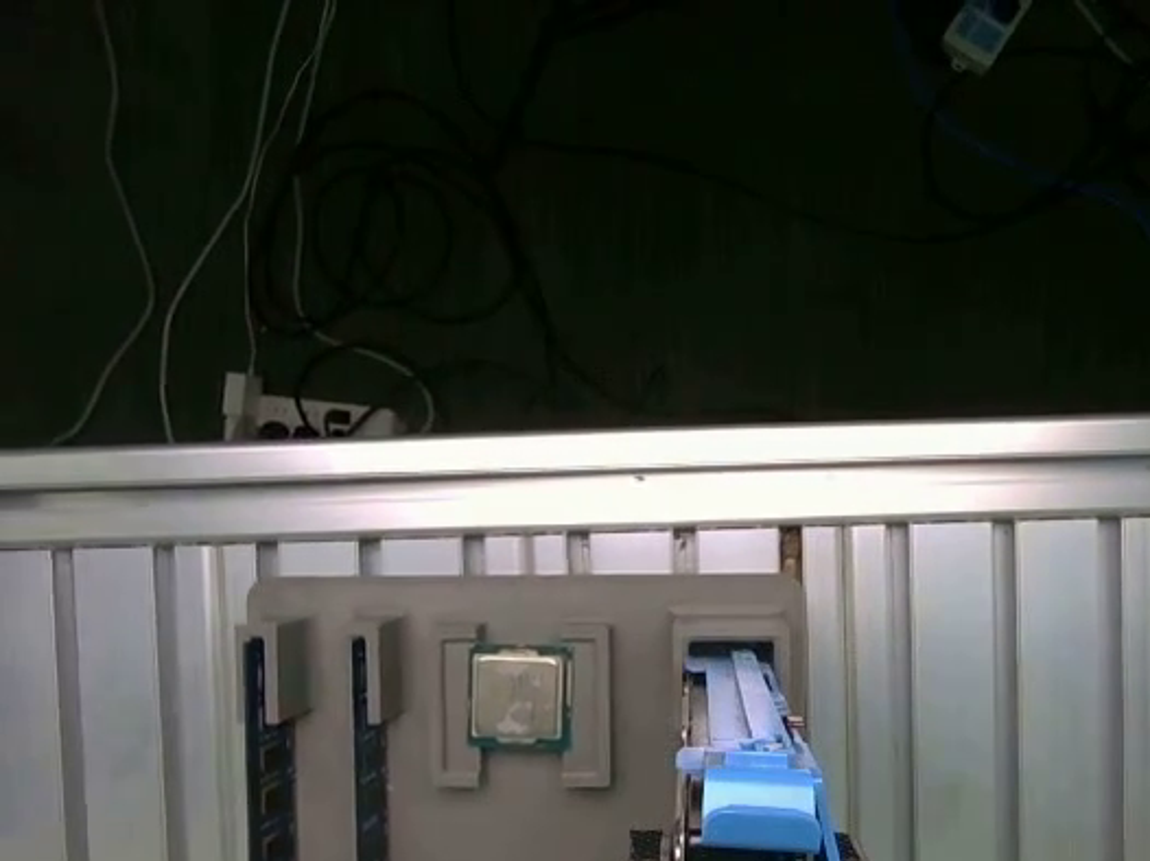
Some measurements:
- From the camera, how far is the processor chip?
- About 30.9 centimetres.
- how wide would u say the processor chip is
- 3.5 centimetres or so.
